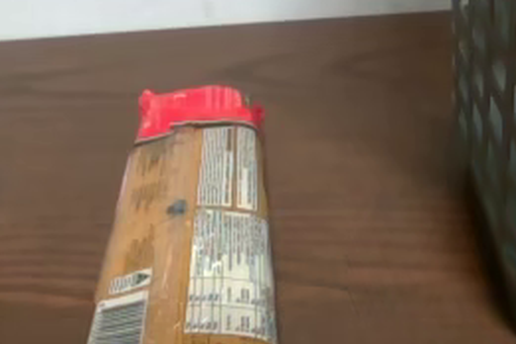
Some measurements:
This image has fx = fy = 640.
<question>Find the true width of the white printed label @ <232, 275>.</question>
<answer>Close to 40mm.</answer>
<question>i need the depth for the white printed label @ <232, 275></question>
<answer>That's 301mm.</answer>
